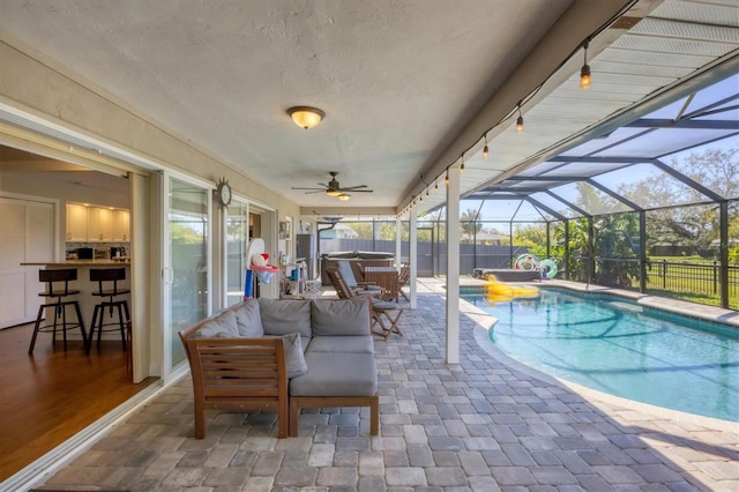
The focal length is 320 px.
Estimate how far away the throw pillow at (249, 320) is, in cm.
305.2
